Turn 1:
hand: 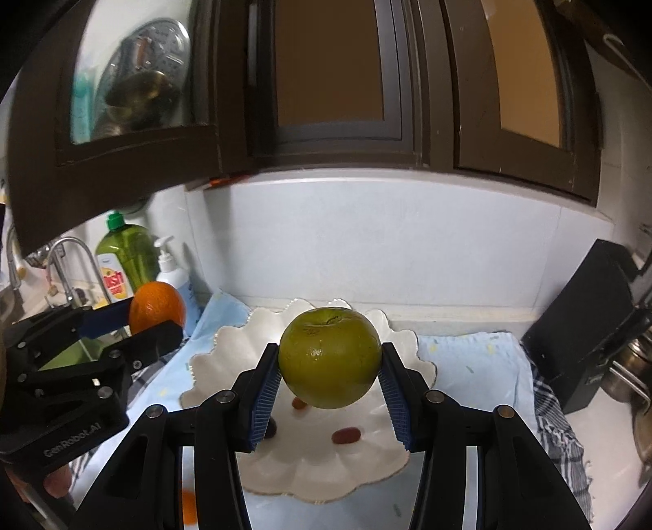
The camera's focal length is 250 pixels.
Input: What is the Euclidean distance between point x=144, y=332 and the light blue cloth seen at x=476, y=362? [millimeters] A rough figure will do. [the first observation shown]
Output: 386
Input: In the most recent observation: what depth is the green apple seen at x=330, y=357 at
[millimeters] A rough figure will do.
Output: 94
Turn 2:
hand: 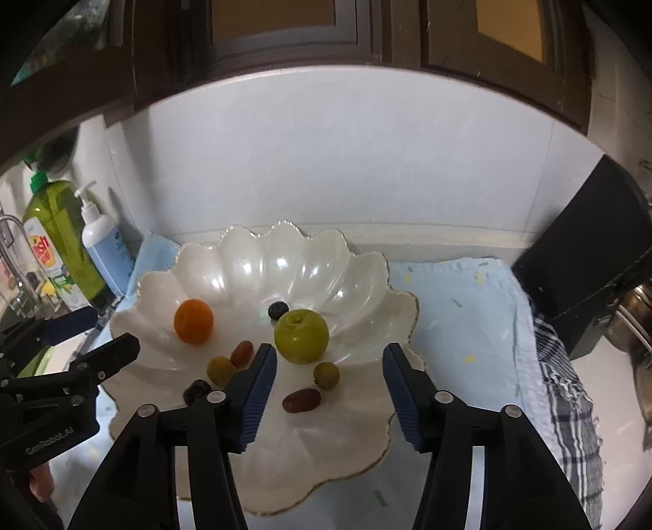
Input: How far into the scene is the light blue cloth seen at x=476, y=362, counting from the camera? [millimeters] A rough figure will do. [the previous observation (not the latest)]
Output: 309
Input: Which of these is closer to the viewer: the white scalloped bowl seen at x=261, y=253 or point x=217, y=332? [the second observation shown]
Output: point x=217, y=332
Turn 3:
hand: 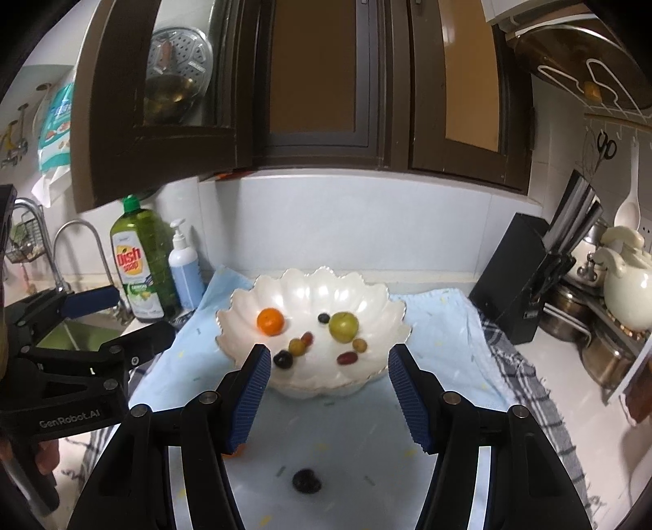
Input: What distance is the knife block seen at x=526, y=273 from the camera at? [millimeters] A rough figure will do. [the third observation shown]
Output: 323
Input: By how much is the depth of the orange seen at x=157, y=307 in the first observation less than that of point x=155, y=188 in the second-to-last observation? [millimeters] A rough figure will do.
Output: 134
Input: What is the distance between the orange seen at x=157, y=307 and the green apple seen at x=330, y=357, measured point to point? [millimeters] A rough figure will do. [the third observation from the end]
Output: 107
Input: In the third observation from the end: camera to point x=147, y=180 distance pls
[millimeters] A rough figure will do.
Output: 197
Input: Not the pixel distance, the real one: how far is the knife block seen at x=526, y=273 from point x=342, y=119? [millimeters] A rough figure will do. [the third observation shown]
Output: 497
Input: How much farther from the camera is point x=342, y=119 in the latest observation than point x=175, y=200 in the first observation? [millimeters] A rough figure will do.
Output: 151
